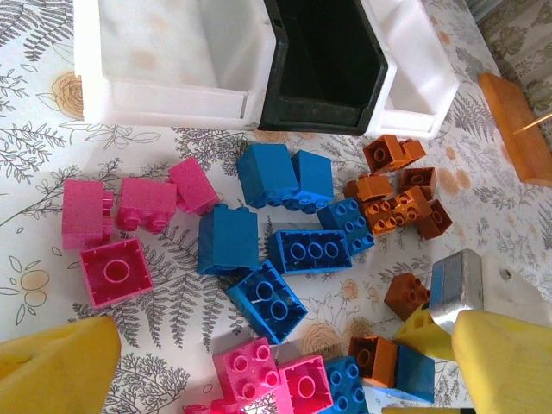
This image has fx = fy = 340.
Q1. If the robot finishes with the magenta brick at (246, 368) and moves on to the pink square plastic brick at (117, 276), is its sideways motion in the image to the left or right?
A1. Left

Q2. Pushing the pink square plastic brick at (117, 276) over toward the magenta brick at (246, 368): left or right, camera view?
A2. Right

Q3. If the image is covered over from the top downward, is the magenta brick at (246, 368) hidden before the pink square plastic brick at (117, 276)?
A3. No

